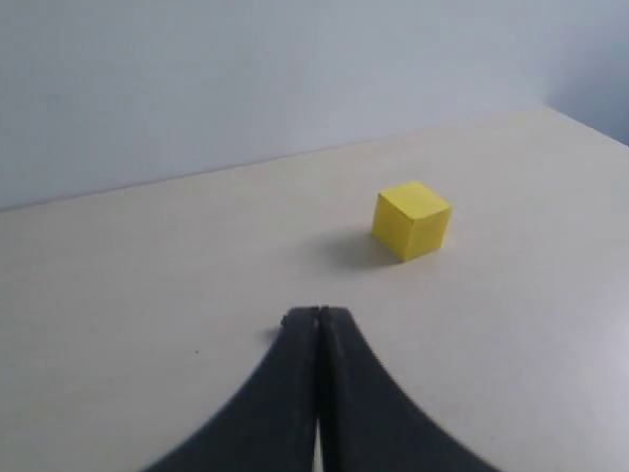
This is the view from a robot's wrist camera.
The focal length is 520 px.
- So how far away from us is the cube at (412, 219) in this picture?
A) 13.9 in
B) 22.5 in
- B)
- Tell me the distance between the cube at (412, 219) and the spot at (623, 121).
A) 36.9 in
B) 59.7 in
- A)
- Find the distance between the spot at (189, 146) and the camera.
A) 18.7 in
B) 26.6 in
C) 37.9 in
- B)
